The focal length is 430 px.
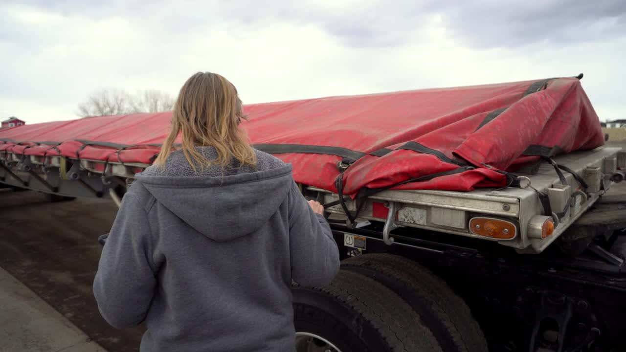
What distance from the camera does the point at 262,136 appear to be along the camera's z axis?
3.21 metres

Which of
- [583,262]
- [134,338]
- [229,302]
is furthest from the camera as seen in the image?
[134,338]

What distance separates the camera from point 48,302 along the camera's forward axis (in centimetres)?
440

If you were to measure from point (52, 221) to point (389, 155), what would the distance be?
799 centimetres

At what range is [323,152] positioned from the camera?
2.38 m

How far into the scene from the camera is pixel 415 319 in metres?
2.07

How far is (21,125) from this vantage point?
830cm

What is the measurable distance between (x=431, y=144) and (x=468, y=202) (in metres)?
0.55

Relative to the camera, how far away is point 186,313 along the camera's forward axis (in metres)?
1.35

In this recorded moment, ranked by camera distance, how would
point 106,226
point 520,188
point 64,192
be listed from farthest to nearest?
point 106,226, point 64,192, point 520,188

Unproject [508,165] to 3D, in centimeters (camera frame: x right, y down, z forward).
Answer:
(95, -5, 207)

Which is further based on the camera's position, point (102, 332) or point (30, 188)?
point (30, 188)

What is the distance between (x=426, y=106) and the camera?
3006 millimetres

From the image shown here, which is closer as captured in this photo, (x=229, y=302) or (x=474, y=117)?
(x=229, y=302)

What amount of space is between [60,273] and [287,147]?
4.13 metres

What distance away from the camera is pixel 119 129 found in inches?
199

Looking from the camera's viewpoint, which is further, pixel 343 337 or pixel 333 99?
pixel 333 99

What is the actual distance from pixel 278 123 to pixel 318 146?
43.3 inches

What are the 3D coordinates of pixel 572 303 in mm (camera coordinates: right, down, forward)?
(1283, 629, 2111)

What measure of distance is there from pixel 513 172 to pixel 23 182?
7.03 meters

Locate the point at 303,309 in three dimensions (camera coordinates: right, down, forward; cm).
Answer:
(-5, 68, 219)

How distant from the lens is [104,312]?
54.0 inches

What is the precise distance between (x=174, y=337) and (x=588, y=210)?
8.72ft
